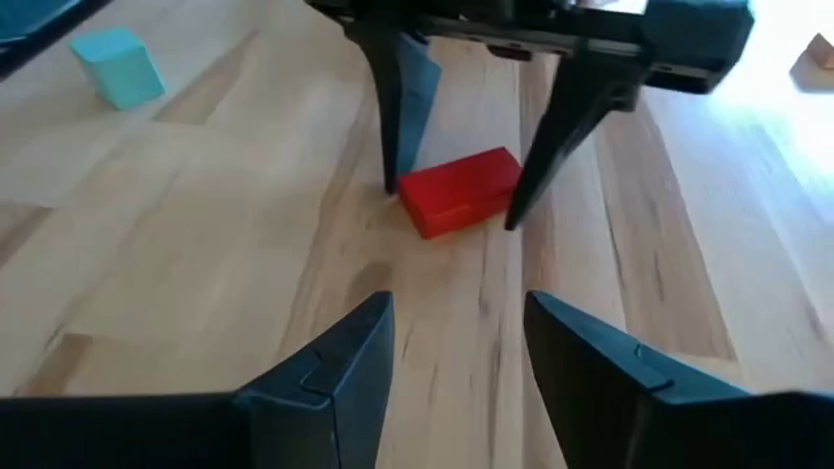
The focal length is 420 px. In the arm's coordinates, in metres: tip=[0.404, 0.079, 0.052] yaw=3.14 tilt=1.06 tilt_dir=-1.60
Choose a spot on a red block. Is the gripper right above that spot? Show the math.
Red block: at (459, 192)
Where the gripper would land: (445, 392)
Gap right in the picture: about 0.008 m
Gap up in the picture: about 0.089 m
Picture right, in the arm's axes = (cos(yaw), sin(yaw)) = (cos(3.14), sin(3.14)) = (-1.000, 0.002)
Picture up, in the arm's axes = (-sin(yaw), cos(yaw)) = (-0.002, -1.000)
Move = gap right * picture right + gap up * picture up = 0.008 * (-1.000, 0.002) + 0.089 * (-0.002, -1.000) = (-0.008, -0.089) m
Goal = tip + move = (0.404, 0.079) + (-0.008, -0.089) = (0.396, -0.010) m
Length of the move = sqrt((-0.008)^2 + (-0.089)^2) = 0.089 m
Lined up (within 0.02 m)? 0.089 >= 0.02, so no
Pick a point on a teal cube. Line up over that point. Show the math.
Teal cube: at (120, 65)
Where the gripper would land: (445, 392)
Gap right in the picture: about -0.176 m
Gap up in the picture: about 0.163 m
Picture right, in the arm's axes = (cos(yaw), sin(yaw)) = (cos(3.14), sin(3.14)) = (-1.000, 0.002)
Picture up, in the arm's axes = (-sin(yaw), cos(yaw)) = (-0.002, -1.000)
Move = gap right * picture right + gap up * picture up = -0.176 * (-1.000, 0.002) + 0.163 * (-0.002, -1.000) = (0.176, -0.163) m
Goal = tip + move = (0.404, 0.079) + (0.176, -0.163) = (0.580, -0.084) m
Length of the move = sqrt(0.176^2 + (-0.163)^2) = 0.240 m
Lined up before the move (within 0.02 m)? 0.240 >= 0.02, so no
